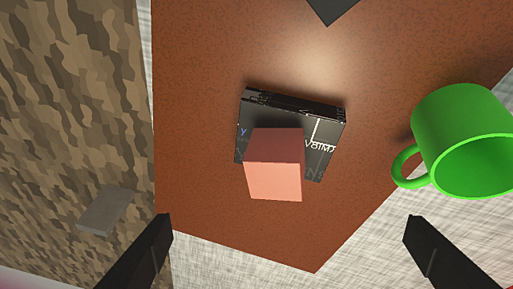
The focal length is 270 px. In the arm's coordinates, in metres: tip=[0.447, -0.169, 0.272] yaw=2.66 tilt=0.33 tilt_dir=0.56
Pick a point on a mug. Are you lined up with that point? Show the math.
Mug: at (453, 128)
Spot straight below the gripper: (309, 50)
Error right in the image ≈ 0.127 m
Error up in the image ≈ -0.036 m
Image right, in the arm's axes = (cos(yaw), sin(yaw)) = (cos(2.66), sin(2.66)) = (-0.886, 0.463)
Image up, in the arm's axes = (-sin(yaw), cos(yaw)) = (-0.463, -0.886)
Move = error right × image right + error up × image up = 0.127 × (-0.886, 0.463) + (-0.036) × (-0.463, -0.886) = (-0.096, 0.091) m
New position = tip + move = (0.447, -0.169) + (-0.096, 0.091) = (0.351, -0.078) m
Length of the move = √((-0.096)² + 0.091²) = 0.132 m
Lined up (within 0.02 m)? 0.132 ≥ 0.02, so no
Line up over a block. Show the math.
Block: at (276, 164)
Spot straight below the gripper: (309, 50)
Error right in the image ≈ -0.020 m
Error up in the image ≈ -0.079 m
Image right, in the arm's axes = (cos(yaw), sin(yaw)) = (cos(2.66), sin(2.66)) = (-0.886, 0.463)
Image up, in the arm's axes = (-sin(yaw), cos(yaw)) = (-0.463, -0.886)
Move = error right × image right + error up × image up = -0.020 × (-0.886, 0.463) + (-0.079) × (-0.463, -0.886) = (0.054, 0.061) m
New position = tip + move = (0.447, -0.169) + (0.054, 0.061) = (0.501, -0.108) m
Length of the move = √(0.054² + 0.061²) = 0.081 m
Already lined up (within 0.02 m)? 0.081 ≥ 0.02, so no
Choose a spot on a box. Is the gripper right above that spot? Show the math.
Box: at (292, 116)
Spot straight below the gripper: (309, 50)
Error right in the image ≈ -0.011 m
Error up in the image ≈ -0.060 m
Image right, in the arm's axes = (cos(yaw), sin(yaw)) = (cos(2.66), sin(2.66)) = (-0.886, 0.463)
Image up, in the arm's axes = (-sin(yaw), cos(yaw)) = (-0.463, -0.886)
Move = error right × image right + error up × image up = -0.011 × (-0.886, 0.463) + (-0.060) × (-0.463, -0.886) = (0.038, 0.048) m
New position = tip + move = (0.447, -0.169) + (0.038, 0.048) = (0.485, -0.121) m
Length of the move = √(0.038² + 0.048²) = 0.061 m
Lined up (within 0.02 m)? 0.061 ≥ 0.02, so no
